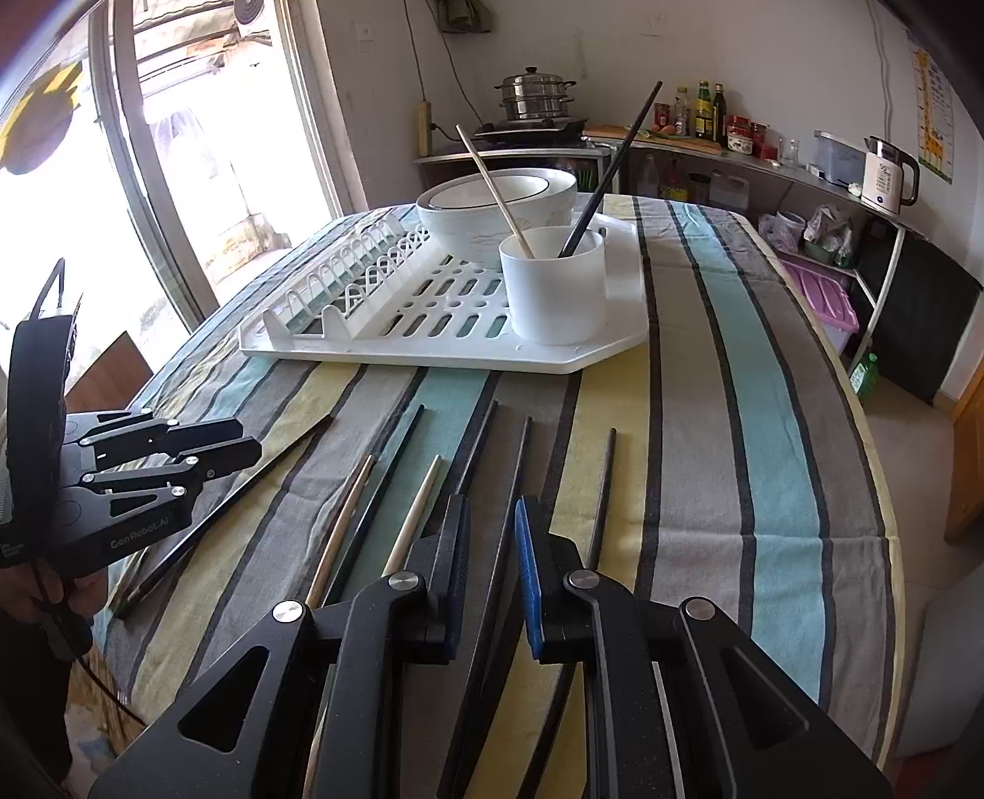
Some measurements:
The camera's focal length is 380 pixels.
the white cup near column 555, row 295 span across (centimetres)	6.2
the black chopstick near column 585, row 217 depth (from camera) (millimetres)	228
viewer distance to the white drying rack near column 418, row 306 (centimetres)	31.7
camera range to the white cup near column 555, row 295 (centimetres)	21.5
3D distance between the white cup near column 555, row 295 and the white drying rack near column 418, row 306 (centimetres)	14.4
